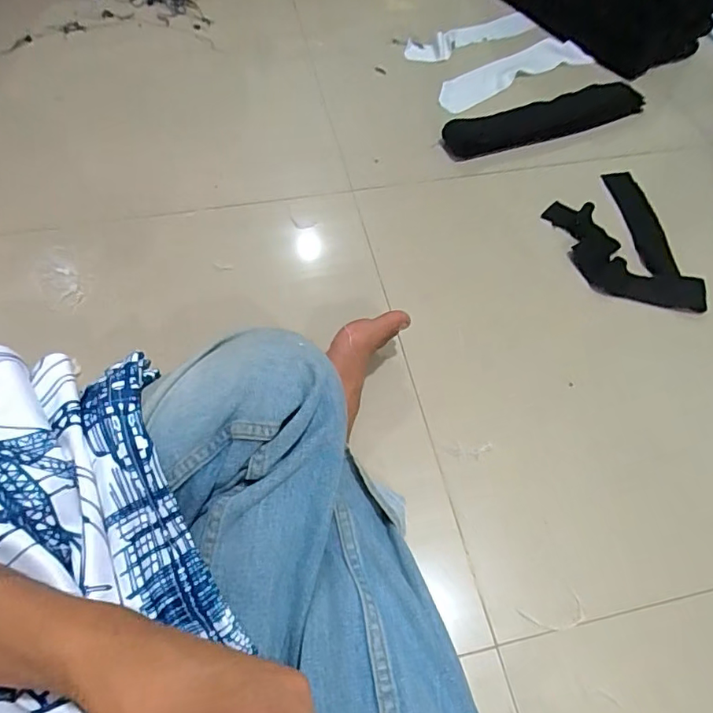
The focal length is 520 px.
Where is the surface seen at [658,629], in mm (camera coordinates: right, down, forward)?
(272, 246, 468)

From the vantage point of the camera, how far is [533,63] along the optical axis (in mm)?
918

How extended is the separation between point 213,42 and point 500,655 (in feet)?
3.663

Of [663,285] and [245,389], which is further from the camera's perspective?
[663,285]

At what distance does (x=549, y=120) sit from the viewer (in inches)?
33.07

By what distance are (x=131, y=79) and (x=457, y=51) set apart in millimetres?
651

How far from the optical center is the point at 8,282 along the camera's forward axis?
66.9 centimetres

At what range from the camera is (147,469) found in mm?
368

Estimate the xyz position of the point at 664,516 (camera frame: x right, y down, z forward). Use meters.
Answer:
(0.312, 0.162, 0.527)

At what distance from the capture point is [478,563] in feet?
1.645

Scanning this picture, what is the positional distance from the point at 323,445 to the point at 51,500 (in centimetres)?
18.7

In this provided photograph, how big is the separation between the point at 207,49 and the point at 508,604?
3.655 feet

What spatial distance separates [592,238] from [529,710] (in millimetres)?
553

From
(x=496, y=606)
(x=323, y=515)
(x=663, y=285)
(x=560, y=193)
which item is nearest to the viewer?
(x=323, y=515)

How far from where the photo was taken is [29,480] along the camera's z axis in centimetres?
34.3

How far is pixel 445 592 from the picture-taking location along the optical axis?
48.9 cm

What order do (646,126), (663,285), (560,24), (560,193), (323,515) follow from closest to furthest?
1. (323,515)
2. (663,285)
3. (560,193)
4. (646,126)
5. (560,24)

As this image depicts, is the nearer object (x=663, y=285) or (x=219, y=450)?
(x=219, y=450)

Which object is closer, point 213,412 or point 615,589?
point 213,412

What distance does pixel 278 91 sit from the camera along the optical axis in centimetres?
120.7

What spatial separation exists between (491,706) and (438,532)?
0.484 feet

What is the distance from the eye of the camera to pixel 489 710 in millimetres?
436

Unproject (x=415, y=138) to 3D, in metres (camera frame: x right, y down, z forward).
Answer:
(0.092, -0.339, 0.807)
